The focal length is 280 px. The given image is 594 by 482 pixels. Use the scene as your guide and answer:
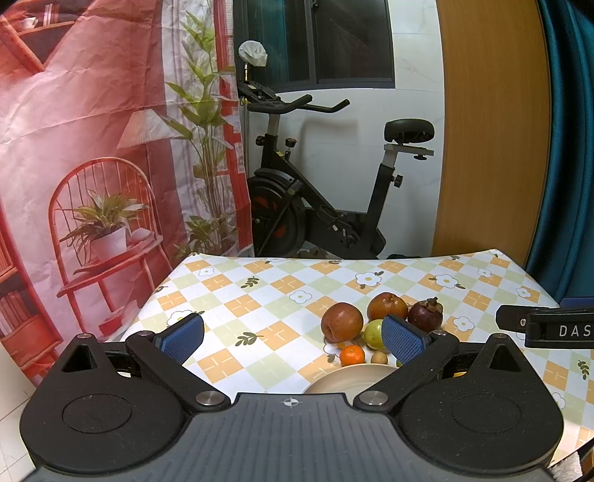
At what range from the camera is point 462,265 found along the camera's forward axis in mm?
581

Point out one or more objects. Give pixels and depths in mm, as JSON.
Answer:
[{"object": "plate", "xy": [349, 378], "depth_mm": 334}, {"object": "apple", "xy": [342, 322], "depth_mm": 389}]

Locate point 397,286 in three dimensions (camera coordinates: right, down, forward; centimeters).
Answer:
(21.2, 7.1, 53.5)

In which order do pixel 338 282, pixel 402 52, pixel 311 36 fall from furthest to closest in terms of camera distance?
pixel 311 36 → pixel 402 52 → pixel 338 282

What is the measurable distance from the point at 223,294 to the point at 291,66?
5.021 ft

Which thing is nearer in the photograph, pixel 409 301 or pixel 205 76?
pixel 409 301

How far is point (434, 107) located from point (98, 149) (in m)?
1.344

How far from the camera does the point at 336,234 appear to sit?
4.217 feet

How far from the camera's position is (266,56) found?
1.395m

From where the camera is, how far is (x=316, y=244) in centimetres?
138.9

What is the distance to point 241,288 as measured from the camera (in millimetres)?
568

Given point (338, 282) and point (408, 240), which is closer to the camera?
point (338, 282)

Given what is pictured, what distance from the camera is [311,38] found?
129.8 cm

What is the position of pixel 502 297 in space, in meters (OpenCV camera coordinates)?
(0.439, 0.096, 0.455)

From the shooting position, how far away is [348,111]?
4.193ft

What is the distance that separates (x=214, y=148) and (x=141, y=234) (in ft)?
1.415

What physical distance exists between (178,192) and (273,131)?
1.860 feet

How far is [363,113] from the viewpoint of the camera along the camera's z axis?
1242 millimetres
